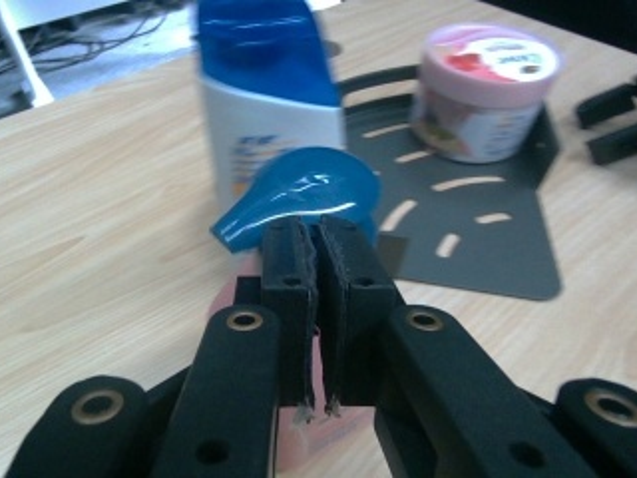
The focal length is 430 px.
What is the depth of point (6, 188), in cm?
34.0
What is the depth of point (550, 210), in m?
0.309
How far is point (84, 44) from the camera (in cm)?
184.6
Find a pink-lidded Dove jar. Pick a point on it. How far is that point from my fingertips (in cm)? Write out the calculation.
Where the fingertips would meet: pixel (305, 268), depth ≈ 11.4 cm
Pink-lidded Dove jar: pixel (490, 66), depth ≈ 30.2 cm
Forward = object depth − fingertip depth = 30.2 − 11.4 = 18.8 cm
Right of the fingertips ≈ 14.7 cm
Down from the fingertips ≈ -12.9 cm
Total distance = √(forward² + right² + down²) = √(18.8² + 14.7² + (-12.9)²) = 27.1 cm
